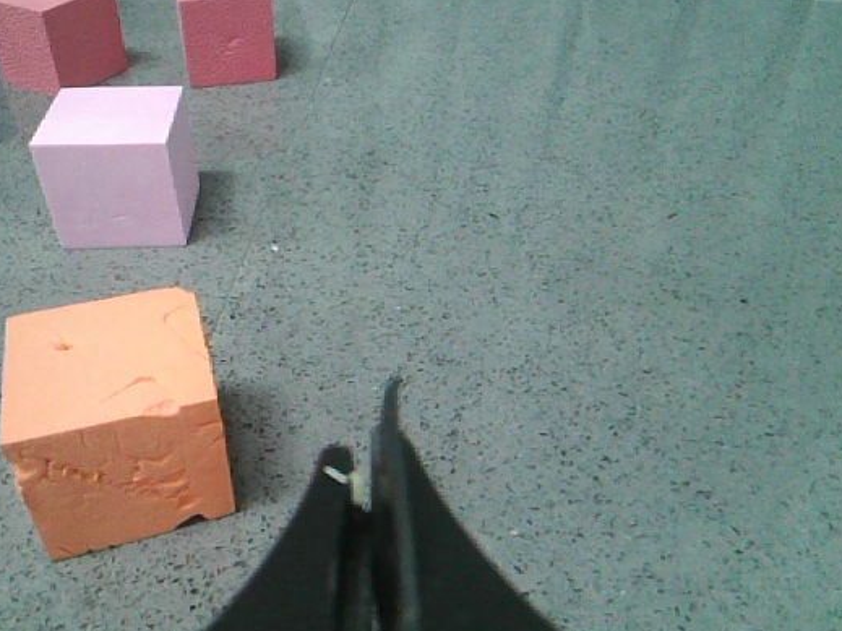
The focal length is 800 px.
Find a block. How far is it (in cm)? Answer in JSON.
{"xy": [111, 435], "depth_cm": 24.1}
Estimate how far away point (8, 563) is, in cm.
26.8
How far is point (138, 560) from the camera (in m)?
0.27
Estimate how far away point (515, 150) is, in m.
0.48
